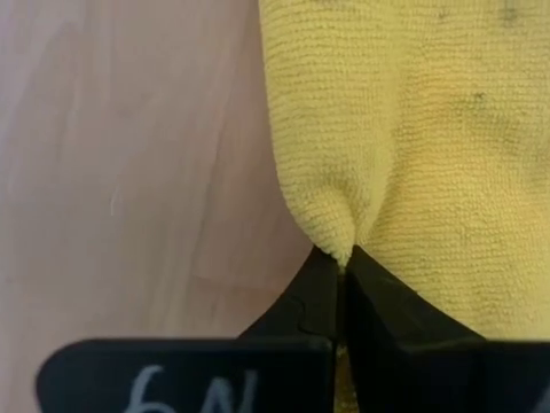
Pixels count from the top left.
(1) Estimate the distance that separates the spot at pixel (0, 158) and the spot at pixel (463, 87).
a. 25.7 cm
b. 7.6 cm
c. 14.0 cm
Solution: c. 14.0 cm
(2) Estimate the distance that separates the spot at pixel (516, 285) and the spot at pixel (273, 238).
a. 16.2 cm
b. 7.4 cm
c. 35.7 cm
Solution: b. 7.4 cm
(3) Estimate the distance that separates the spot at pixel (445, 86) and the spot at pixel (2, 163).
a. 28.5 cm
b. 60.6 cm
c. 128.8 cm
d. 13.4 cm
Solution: d. 13.4 cm
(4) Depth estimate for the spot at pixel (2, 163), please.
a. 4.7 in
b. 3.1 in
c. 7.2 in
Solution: a. 4.7 in
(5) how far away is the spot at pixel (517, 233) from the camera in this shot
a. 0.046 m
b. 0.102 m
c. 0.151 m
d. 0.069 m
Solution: b. 0.102 m
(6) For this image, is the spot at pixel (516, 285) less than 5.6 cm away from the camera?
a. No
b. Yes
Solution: a. No
